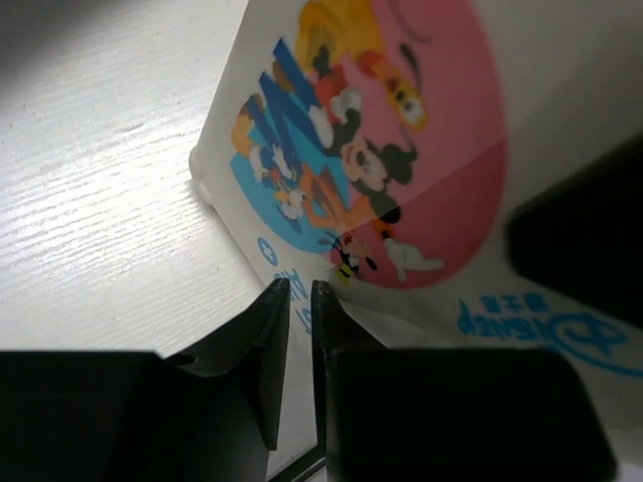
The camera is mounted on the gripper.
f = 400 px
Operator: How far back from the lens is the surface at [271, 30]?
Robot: 4.1 inches.
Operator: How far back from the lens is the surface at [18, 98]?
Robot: 7.8 inches.
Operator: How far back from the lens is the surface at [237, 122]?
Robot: 5.8 inches.
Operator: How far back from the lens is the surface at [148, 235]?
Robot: 8.4 inches.
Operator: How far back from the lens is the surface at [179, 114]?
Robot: 8.9 inches.
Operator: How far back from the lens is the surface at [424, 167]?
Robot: 3.3 inches.
